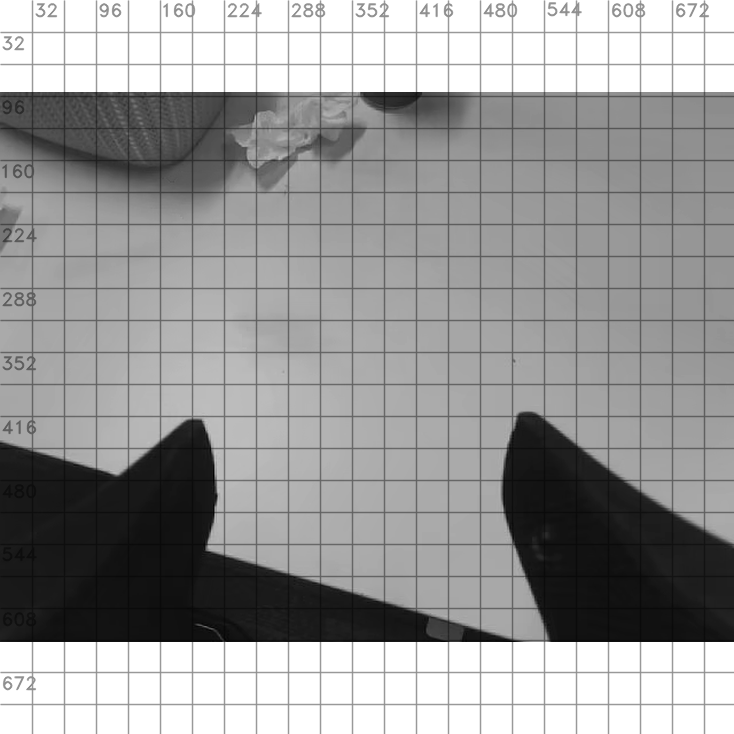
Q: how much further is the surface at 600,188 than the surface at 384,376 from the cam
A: 7.8 cm.
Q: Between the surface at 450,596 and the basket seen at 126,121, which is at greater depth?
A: The basket seen at 126,121.
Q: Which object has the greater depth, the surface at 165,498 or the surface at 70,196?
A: The surface at 70,196.
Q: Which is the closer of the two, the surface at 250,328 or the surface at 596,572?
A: The surface at 596,572.
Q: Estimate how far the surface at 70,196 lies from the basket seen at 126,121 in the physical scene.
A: 8.0 cm.
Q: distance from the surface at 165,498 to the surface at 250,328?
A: 26.6 cm.
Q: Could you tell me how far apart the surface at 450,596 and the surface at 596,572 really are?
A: 23.1 cm.
